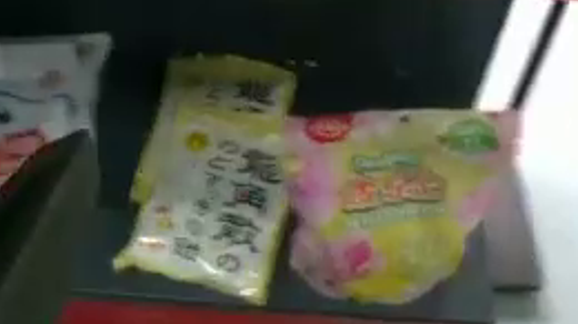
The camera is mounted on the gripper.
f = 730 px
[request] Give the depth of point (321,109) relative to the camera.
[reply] Roughly 0.785 m.
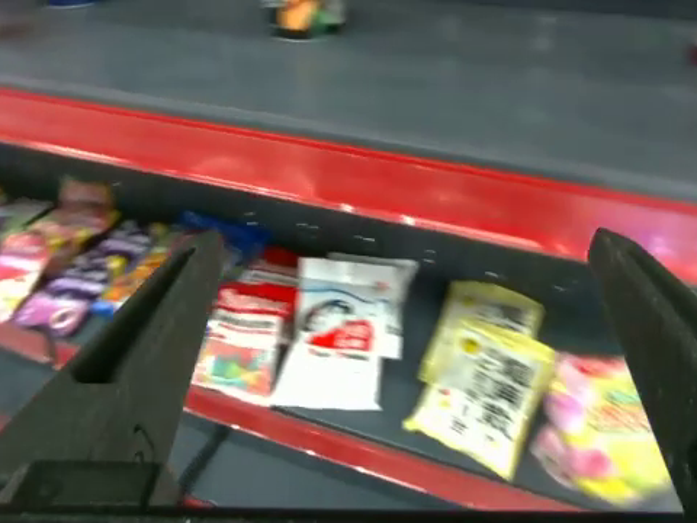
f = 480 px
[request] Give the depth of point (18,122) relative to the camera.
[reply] Roughly 0.372 m.
